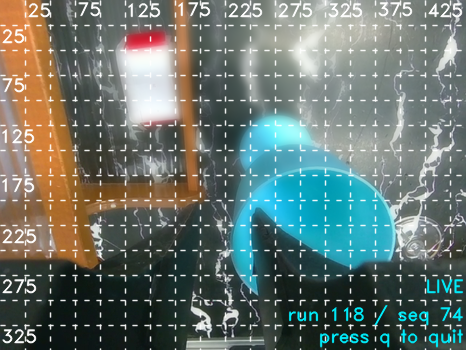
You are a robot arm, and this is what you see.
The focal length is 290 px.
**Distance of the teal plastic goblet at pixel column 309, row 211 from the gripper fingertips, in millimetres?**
91 millimetres

